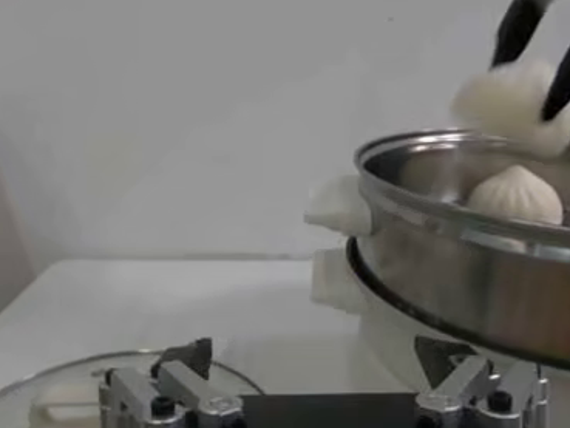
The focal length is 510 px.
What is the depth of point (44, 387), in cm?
46.3
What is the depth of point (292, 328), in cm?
55.7
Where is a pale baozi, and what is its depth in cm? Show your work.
Location: (516, 195)
Edge pixels: (475, 187), (559, 198)
Size in pixels = √((559 − 475)² + (198 − 187)²) = 85 px
Physical size ≈ 6.7 cm
Distance from the camera = focal length × physical size ÷ size in pixels = 510 × 6.7 ÷ 85 = 40.2 cm
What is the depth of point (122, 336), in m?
0.545
